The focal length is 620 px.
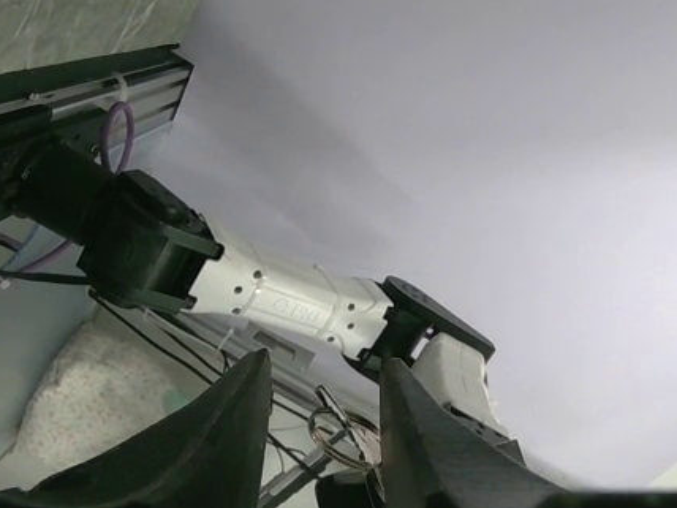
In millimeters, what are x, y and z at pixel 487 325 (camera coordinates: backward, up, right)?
(-779, -90, 189)

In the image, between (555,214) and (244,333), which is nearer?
(555,214)

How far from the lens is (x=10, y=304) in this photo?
0.591 metres

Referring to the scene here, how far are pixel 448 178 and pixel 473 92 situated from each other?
98 millimetres

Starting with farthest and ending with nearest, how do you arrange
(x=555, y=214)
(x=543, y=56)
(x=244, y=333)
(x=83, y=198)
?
(x=244, y=333), (x=555, y=214), (x=543, y=56), (x=83, y=198)

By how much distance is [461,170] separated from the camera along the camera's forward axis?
708mm

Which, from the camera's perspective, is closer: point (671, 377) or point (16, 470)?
point (671, 377)

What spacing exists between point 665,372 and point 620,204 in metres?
0.238

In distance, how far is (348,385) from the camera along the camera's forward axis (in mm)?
838

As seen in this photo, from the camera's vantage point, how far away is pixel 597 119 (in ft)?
2.168

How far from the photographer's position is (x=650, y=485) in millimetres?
839

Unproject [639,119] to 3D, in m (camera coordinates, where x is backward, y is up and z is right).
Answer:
(-0.653, 0.142, 0.319)

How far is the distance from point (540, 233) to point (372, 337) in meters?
0.277

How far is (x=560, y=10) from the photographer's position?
2.056 ft

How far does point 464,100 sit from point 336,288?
279mm

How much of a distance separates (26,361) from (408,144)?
1.683 feet

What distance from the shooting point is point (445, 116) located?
687 mm

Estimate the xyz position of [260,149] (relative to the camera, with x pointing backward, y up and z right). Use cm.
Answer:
(-74.0, 12.3, -9.2)

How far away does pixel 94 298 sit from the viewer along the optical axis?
2.653 feet

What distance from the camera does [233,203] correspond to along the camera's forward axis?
0.773 metres

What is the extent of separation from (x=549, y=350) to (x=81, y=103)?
1.976ft

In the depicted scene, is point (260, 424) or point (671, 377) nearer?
point (260, 424)

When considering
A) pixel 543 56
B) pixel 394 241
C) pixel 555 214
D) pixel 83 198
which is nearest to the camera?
pixel 83 198
